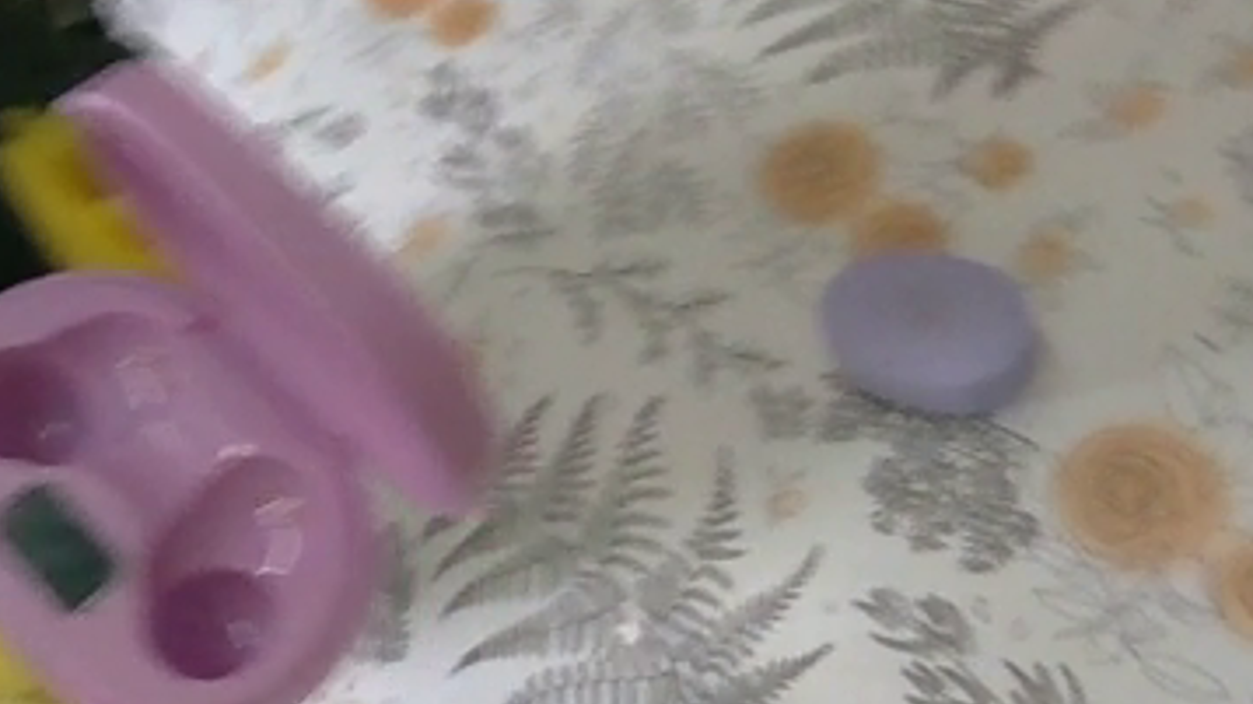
Question: If each half of the frame held a separate inventory, which half's inventory, right or left, would contain the rounded lilac plastic charging case seen at <159, 499>?
Answer: Left

Question: To get the closed lilac disc-shaped case seen at <929, 334> more centred, should the arm rotate the camera a bit right?
Answer: Yes

